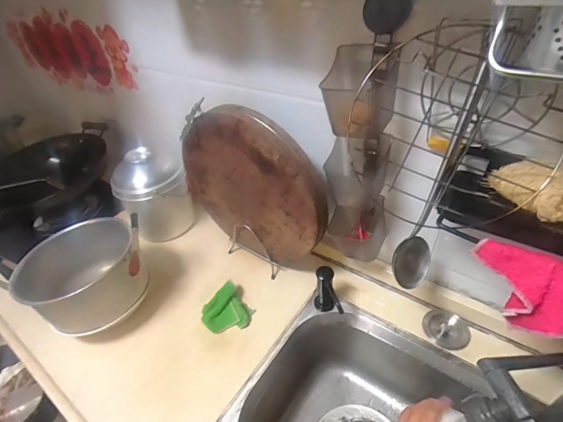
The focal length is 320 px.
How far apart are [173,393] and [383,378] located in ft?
1.598

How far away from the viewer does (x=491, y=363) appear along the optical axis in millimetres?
397

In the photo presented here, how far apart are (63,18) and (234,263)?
116.3 cm

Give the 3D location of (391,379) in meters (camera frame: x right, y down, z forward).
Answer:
(0.266, 0.407, 0.780)

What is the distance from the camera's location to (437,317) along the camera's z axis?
2.224ft

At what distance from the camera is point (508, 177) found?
0.426 m

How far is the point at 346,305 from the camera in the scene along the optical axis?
0.754 metres

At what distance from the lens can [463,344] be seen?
0.645 metres

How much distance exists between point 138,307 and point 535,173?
0.773m

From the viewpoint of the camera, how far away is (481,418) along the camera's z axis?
1.228ft

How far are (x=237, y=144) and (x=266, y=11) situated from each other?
24.5cm

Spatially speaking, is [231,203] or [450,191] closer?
[450,191]

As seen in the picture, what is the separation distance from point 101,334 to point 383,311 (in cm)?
61.5

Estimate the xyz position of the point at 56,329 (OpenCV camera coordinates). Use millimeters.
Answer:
(-451, 238, 648)

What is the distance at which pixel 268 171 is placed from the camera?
2.014 ft

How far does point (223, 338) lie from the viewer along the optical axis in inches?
27.54

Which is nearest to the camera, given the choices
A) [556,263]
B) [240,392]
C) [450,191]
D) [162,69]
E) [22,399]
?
[556,263]

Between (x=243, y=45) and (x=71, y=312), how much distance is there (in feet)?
2.081

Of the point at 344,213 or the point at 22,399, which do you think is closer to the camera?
the point at 344,213

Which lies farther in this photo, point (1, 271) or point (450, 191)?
point (1, 271)

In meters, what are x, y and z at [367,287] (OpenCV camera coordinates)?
(0.205, 0.180, 0.768)

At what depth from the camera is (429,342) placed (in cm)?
66.0

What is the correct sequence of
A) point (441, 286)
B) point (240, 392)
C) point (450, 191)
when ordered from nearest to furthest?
point (450, 191) → point (240, 392) → point (441, 286)
